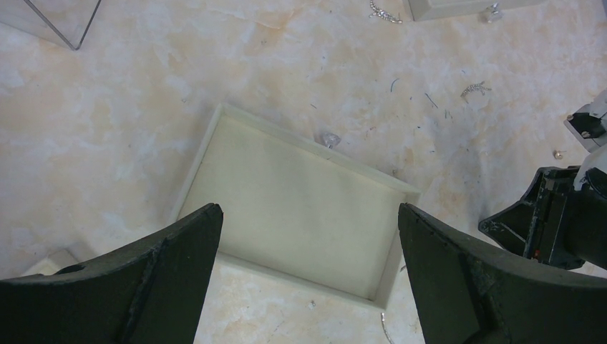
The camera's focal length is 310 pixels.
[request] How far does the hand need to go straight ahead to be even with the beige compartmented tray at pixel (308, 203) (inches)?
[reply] 3.9 inches
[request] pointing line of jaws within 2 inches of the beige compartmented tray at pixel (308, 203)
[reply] No
